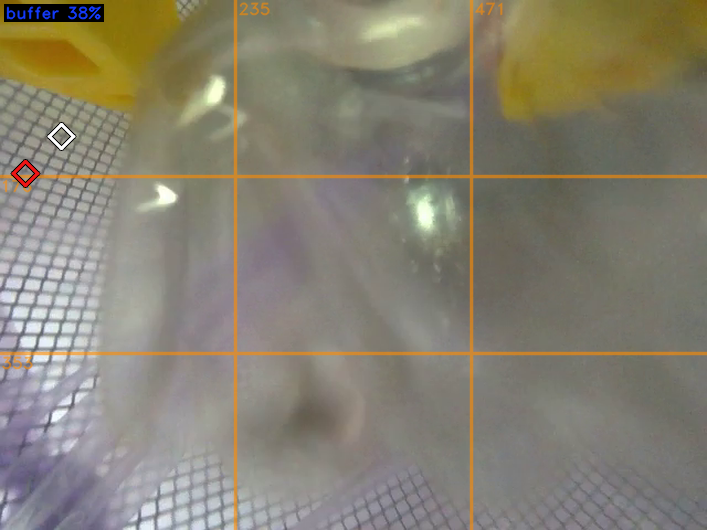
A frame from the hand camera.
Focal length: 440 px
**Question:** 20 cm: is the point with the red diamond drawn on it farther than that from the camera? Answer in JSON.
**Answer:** {"answer": true}

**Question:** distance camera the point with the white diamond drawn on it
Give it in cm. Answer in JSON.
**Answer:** {"answer_cm": 40.0}

